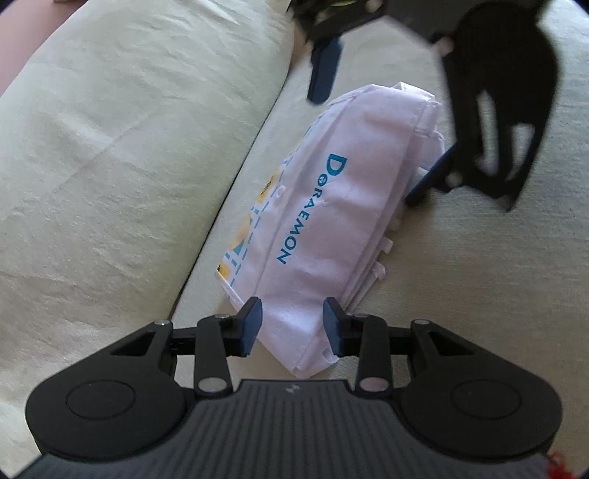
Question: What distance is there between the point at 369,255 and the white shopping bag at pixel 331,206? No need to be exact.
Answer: It's about 0.04m.

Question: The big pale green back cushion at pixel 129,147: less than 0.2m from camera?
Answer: No.

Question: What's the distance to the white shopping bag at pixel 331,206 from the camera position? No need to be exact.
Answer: Approximately 0.17m.

